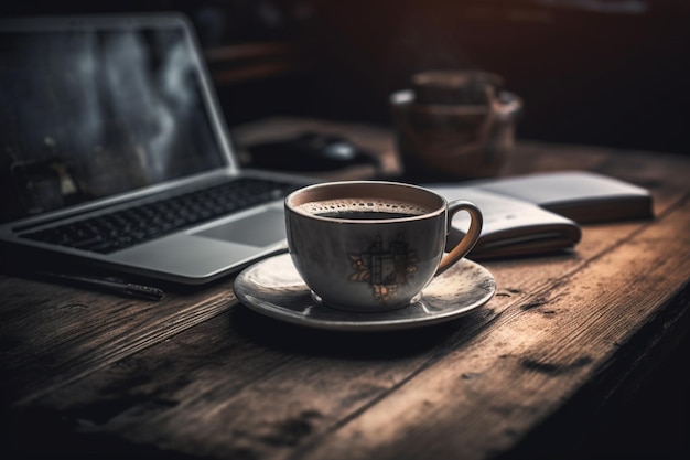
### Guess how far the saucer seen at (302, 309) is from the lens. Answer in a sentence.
The distance between the lens and the saucer seen at (302, 309) is 72.0 cm.

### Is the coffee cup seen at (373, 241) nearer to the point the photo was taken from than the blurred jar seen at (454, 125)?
yes

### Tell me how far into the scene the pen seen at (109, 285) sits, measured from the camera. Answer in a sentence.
Relative to the camera, the pen seen at (109, 285) sits at a depth of 77.8 cm.

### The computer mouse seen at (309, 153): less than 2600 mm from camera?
yes

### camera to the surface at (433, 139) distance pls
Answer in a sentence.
The surface at (433, 139) sits 108.5 cm from the camera.

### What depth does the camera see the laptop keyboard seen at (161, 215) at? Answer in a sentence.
The camera sees the laptop keyboard seen at (161, 215) at a depth of 90.0 cm.

